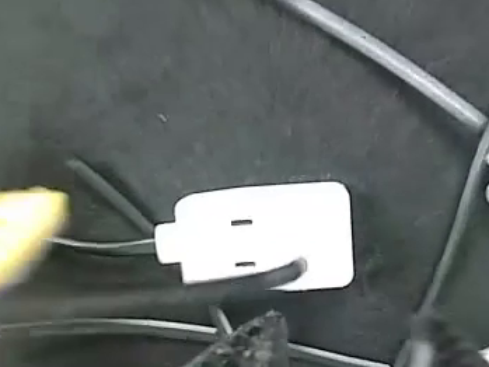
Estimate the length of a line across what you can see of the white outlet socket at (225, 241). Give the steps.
Physical span: about 5.7 cm
Endpoints: (154, 246), (352, 233)
Apparent span = sqrt((352 - 154)^2 + (246 - 233)^2) = 198 px
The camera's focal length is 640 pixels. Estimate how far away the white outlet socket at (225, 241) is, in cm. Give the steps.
Distance = focal length * physical span / apparent span = 640 * 5.7 / 198 = 18.4 cm
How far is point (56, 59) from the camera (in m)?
0.195
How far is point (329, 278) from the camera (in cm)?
18.5
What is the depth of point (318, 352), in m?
0.207
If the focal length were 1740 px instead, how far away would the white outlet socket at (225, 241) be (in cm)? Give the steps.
Distance = focal length * physical span / apparent span = 1740 * 5.7 / 198 = 50.1 cm
